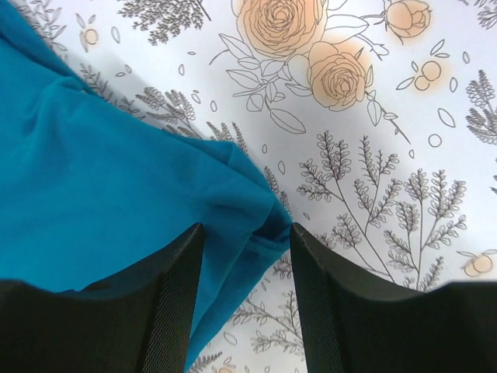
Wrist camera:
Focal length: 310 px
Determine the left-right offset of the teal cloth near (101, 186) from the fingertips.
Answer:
left by 7.3 cm
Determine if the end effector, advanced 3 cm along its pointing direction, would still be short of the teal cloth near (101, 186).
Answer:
no
